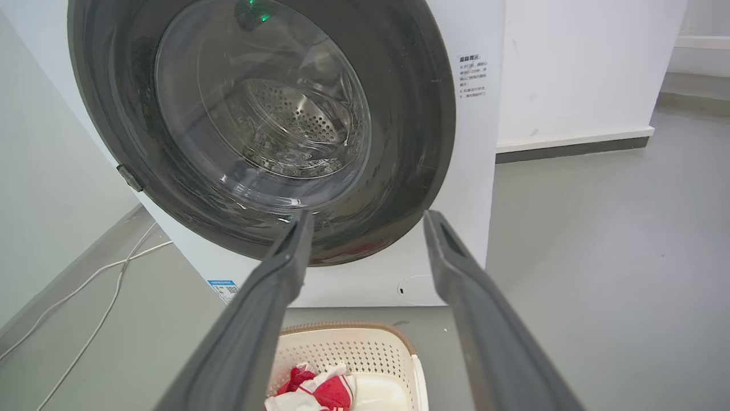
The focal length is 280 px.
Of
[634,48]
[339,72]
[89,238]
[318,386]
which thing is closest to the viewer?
[339,72]

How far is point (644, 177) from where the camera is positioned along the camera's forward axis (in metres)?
0.824

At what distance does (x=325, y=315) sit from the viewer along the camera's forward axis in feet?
2.331

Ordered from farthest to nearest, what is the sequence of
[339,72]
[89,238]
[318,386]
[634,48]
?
[89,238] > [634,48] > [318,386] > [339,72]

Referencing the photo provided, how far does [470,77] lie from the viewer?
1.075ft

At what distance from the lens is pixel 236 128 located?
1.587 ft

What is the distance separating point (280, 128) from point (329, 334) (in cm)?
38.5

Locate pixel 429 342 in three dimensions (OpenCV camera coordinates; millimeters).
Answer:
(143, 297, 596)

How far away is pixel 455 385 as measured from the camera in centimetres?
52.4

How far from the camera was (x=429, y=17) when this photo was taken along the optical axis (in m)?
0.258

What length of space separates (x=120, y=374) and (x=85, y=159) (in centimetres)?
96.0

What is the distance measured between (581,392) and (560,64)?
0.839m

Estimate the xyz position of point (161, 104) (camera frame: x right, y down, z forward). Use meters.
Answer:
(-0.289, -0.141, 0.406)

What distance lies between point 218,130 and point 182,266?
732mm

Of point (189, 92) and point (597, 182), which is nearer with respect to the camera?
point (189, 92)

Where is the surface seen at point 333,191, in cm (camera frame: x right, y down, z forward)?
(-4.6, -1.8, 46.7)

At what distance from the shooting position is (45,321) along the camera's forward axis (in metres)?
0.922

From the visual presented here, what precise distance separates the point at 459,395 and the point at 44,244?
1.506 meters

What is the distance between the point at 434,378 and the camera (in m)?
0.541

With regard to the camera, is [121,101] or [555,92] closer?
[121,101]

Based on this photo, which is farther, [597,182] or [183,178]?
[597,182]

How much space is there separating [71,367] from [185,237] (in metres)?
0.603

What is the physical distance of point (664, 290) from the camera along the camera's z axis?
0.561 meters
